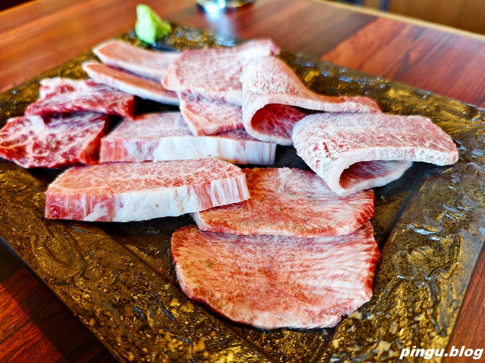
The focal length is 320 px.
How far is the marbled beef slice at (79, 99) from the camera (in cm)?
24.7
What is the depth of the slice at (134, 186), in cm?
17.9
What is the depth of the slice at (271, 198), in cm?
17.7
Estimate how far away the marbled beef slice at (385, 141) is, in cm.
18.1
